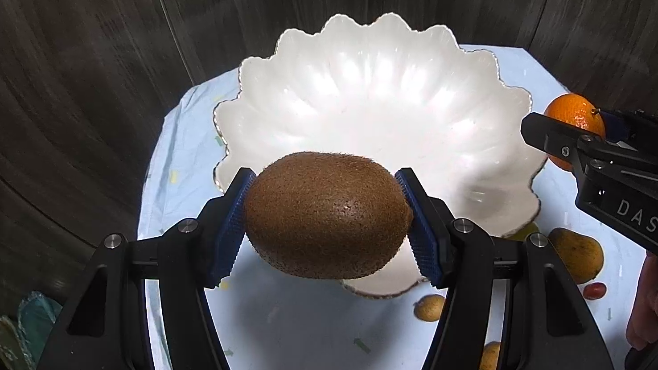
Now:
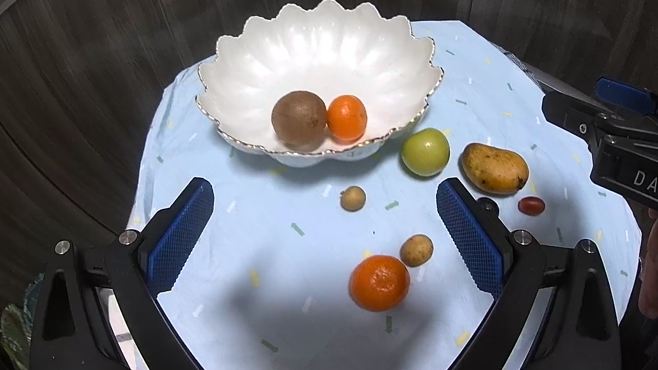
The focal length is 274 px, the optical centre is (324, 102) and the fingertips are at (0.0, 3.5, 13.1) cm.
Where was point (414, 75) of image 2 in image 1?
[503, 134]
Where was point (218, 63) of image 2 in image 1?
[244, 102]
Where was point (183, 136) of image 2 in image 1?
[192, 200]
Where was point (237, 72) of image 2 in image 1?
[267, 111]
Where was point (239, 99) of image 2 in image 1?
[270, 155]
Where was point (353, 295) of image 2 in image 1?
out of view
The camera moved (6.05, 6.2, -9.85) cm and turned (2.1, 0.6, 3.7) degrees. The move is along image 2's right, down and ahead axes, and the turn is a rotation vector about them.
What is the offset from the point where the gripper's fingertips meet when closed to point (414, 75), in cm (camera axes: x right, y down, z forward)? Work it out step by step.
In image 1: (503, 134)
Lens distortion: too large to triangulate
Depth ≈ 32.2 cm
Right of the camera ≈ 11.0 cm
Down from the camera ≈ -3.3 cm
Offset = (right, down, depth) - fingertips = (11.0, -3.3, 32.2) - (0.0, 3.5, 13.1) = (11.0, -6.8, 19.1) cm
Between the fingers? no
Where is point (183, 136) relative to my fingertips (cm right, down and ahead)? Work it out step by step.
In image 1: (192, 200)
Lens distortion: too large to triangulate
Depth ≈ 31.1 cm
Right of the camera ≈ -17.9 cm
Down from the camera ≈ 4.3 cm
Offset = (right, down, depth) - fingertips = (-17.9, 4.3, 31.1) - (0.0, 3.5, 13.1) = (-17.9, 0.8, 18.0) cm
Between the fingers? no
